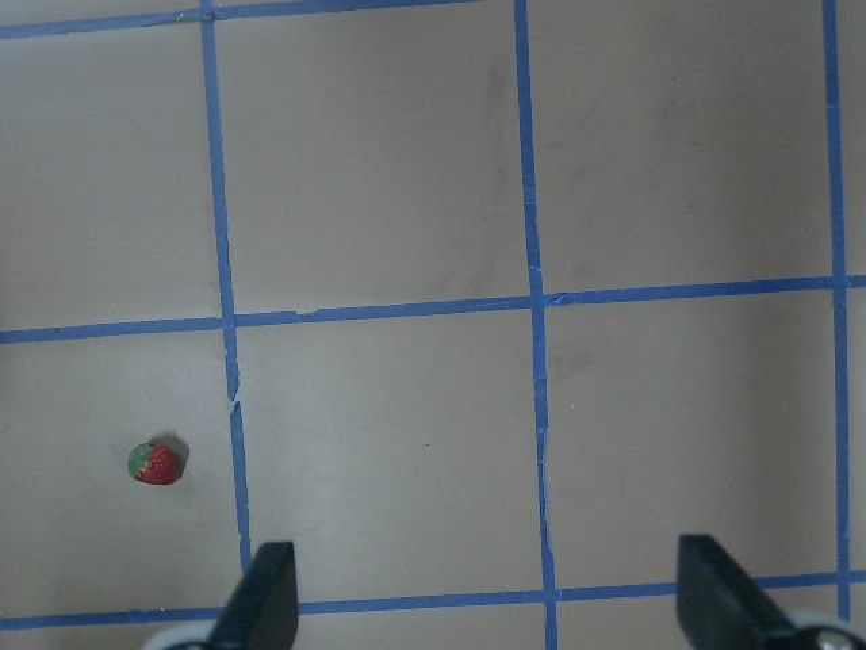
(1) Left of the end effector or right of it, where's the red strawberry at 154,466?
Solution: left
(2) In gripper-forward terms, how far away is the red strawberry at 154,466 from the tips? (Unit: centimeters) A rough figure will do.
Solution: 31 cm
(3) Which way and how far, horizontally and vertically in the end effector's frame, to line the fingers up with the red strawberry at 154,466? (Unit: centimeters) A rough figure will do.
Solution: 23 cm to the left, then 8 cm down
